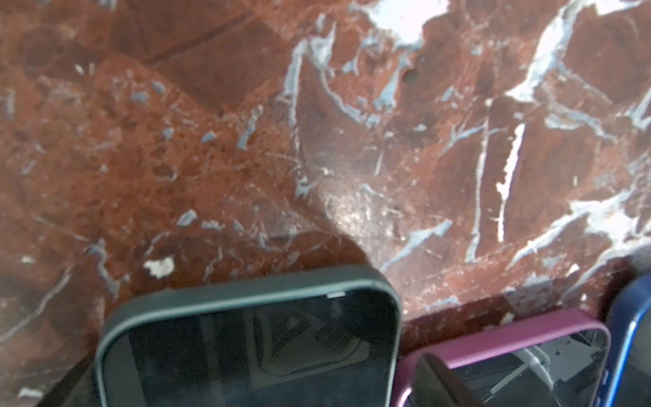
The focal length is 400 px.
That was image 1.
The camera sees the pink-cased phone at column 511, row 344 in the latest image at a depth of 13 centimetres.
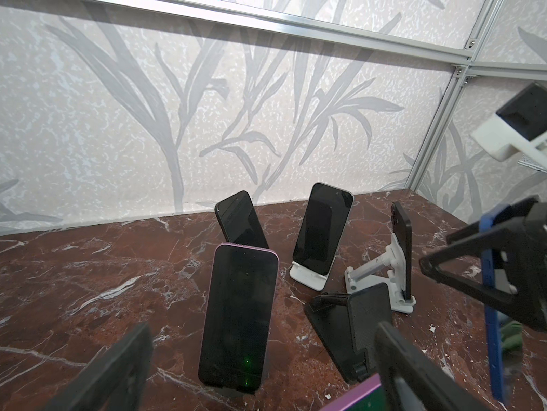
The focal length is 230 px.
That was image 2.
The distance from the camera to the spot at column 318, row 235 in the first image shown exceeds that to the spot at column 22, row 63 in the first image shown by 4 centimetres.
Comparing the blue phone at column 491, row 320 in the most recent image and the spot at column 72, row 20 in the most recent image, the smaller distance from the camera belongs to the blue phone at column 491, row 320 in the most recent image.
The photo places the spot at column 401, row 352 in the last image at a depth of 8 centimetres.
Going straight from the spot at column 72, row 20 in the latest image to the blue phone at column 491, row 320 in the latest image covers 64 centimetres.
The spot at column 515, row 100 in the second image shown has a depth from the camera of 17 centimetres.
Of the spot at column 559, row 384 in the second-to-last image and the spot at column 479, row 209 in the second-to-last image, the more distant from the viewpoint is the spot at column 559, row 384 in the second-to-last image.
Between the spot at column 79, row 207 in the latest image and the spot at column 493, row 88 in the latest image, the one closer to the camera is the spot at column 79, row 207 in the latest image.
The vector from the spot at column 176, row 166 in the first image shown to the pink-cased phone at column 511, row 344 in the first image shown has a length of 10 centimetres.
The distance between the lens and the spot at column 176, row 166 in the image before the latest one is 8 centimetres.
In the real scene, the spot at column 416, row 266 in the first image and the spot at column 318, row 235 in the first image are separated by 3 centimetres, point to point.
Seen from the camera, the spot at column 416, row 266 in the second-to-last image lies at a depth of 12 centimetres.
